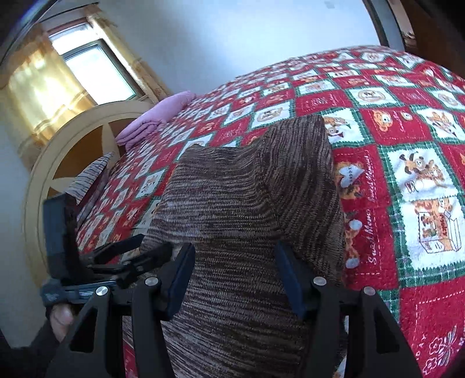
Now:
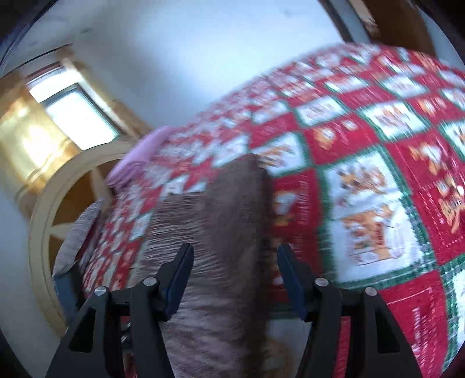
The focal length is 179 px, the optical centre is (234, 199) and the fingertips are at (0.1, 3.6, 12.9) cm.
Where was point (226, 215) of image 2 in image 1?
[287, 174]
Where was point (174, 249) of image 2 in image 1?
[203, 211]
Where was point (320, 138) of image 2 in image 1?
[377, 119]
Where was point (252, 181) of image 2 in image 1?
[320, 141]
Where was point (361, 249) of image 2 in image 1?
[429, 236]
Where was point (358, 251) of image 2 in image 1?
[427, 238]
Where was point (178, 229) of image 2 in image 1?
[213, 185]
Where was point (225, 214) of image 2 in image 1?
[285, 173]
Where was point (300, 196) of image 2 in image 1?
[365, 170]
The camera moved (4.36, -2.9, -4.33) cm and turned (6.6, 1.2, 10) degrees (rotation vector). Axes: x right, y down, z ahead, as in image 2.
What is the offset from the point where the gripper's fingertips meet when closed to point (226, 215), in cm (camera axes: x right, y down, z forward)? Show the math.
Match in image 1: (287, 174)
Lens distortion: small
With the camera's turn undone = (287, 174) rotated by (-6.6, -1.2, -10) degrees = (279, 186)
Parallax in x = 279 − 226 = 53 px
Pixels from centre = 279 − 234 = 45 px
Depth = (focal length × move right − pixels from centre × move ahead) ÷ parallax = (179 × 4.36 − 45 × (-4.33)) ÷ 53 = (780.44 − (-194.85)) ÷ 53 = 975.29 ÷ 53 = 18.4 cm
Right of the camera = (x − centre x) × depth ÷ focal length = (226 − 234) × 18.4 ÷ 179 = -0.8 cm
Down from the camera = (y − centre y) × depth ÷ focal length = (215 − 199) × 18.4 ÷ 179 = 1.6 cm
Offset = (right, down, depth) − fingertips = (-0.8, 1.6, 18.4) − (0.1, 3.6, 12.9) = (-0.9, -2.0, 5.5) cm
Between the fingers? no
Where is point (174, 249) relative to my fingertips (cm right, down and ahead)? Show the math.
Match in image 1: (203, 211)
Lens distortion: too large to triangulate
Estimated depth ≈ 20.9 cm
Right of the camera ≈ -7.6 cm
Down from the camera ≈ 6.3 cm
Offset = (right, down, depth) − fingertips = (-7.6, 6.3, 20.9) − (0.1, 3.6, 12.9) = (-7.7, 2.7, 8.0) cm
Between the fingers? no
